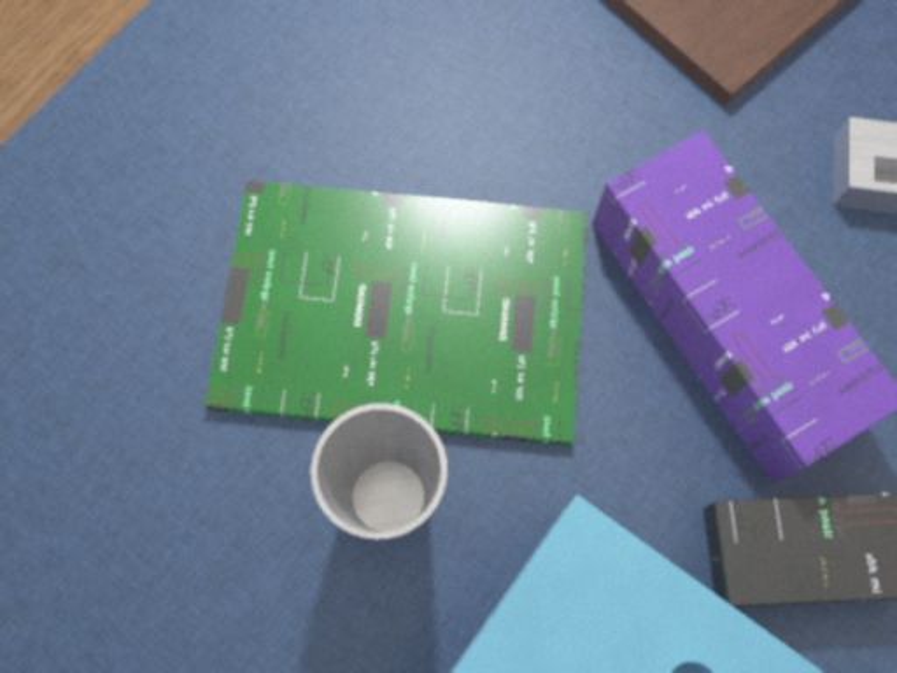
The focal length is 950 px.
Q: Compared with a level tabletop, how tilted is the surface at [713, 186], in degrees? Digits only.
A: 0
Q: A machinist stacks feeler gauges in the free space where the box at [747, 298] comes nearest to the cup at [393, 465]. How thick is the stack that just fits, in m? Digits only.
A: 0.179
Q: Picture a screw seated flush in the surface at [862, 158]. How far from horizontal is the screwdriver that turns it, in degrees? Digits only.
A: 90
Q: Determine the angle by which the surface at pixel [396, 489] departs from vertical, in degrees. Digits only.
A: 90
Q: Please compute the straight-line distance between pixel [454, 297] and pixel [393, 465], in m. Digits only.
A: 0.117
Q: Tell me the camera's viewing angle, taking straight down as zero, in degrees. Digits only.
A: 18
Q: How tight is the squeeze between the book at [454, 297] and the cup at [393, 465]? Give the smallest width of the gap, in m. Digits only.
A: 0.018
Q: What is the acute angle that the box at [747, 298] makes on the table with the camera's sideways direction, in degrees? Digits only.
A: 59
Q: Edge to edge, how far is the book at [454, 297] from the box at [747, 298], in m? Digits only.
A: 0.005
